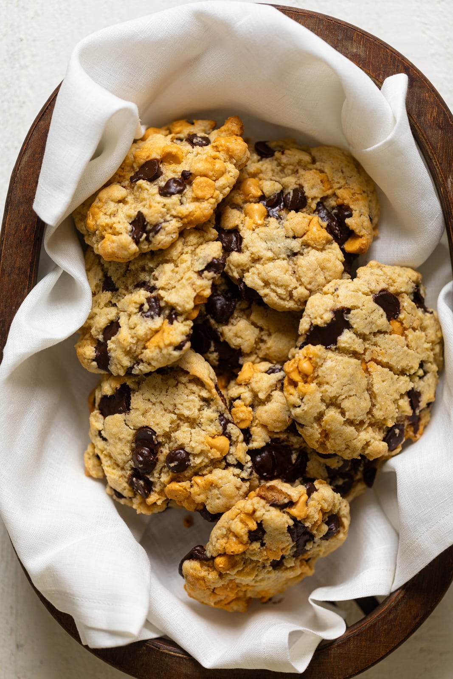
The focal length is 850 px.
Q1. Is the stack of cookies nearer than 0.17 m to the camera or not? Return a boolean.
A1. false

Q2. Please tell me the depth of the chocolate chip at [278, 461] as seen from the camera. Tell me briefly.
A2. Maybe 0.327 m.

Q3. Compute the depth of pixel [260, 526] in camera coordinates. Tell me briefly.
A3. About 0.313 m.

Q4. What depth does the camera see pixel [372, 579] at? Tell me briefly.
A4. 0.334 m from the camera.

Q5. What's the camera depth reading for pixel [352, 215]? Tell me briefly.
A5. It's about 0.325 m away.

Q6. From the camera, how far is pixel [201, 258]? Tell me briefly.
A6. It's roughly 0.310 m from the lens.

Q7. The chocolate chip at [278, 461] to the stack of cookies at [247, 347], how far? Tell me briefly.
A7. Estimated: 0.046 m.

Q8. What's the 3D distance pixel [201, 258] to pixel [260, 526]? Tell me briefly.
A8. 0.101 m or so.

